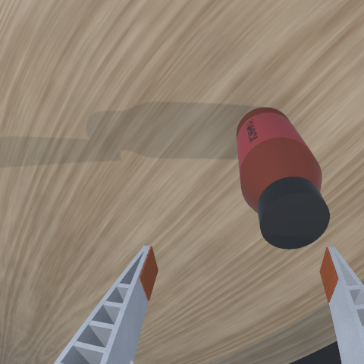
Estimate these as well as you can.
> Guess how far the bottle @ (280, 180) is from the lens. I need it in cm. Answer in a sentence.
I'd estimate 10.9 centimeters.
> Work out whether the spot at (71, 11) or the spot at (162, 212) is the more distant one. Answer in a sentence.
The spot at (162, 212) is more distant.
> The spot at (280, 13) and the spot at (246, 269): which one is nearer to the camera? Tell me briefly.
The spot at (280, 13).
